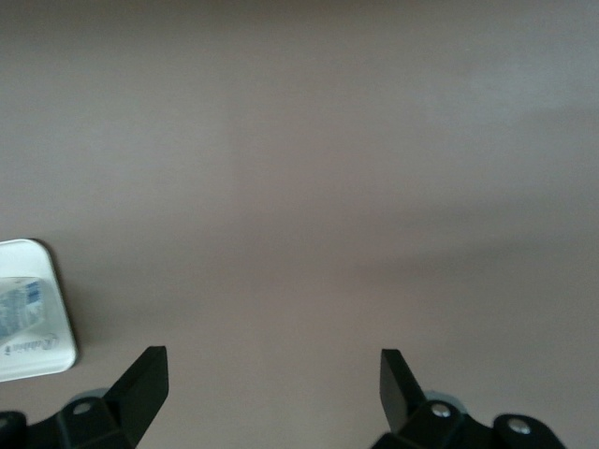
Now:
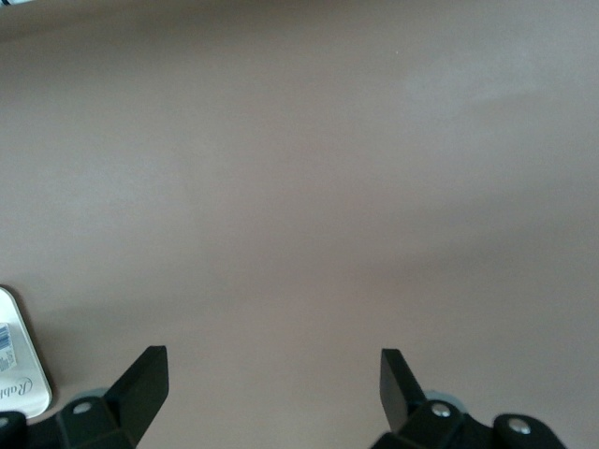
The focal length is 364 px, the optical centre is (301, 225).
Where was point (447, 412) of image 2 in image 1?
on the gripper
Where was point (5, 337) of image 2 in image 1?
[35, 292]
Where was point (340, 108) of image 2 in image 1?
[401, 99]
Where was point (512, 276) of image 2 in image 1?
[546, 289]
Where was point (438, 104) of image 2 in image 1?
[501, 108]
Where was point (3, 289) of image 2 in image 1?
[38, 243]
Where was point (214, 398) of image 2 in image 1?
[236, 375]
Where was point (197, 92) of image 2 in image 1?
[258, 65]
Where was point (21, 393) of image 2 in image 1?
[45, 348]
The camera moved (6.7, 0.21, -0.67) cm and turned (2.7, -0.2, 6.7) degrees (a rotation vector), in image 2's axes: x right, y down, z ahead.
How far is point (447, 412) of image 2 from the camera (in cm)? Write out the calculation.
In image 1: it moves with the camera, so can't triangulate
Depth ≈ 10.2 cm
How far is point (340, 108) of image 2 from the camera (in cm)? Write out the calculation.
In image 1: (401, 99)
Lens distortion: small
Without the rotation = (401, 99) rotated by (-2.7, 0.2, -6.7) degrees = (387, 107)
Disparity in x = 387 - 340 = 47 px
Pixels from centre = 387 - 301 = 86 px
Depth = (focal length * move right - pixels from centre * move ahead) / disparity = (364 * 6.7 - 86 * (-0.67)) / 47 = (2438.8 - (-57.62)) / 47 = 2496.42 / 47 = 53.1 cm
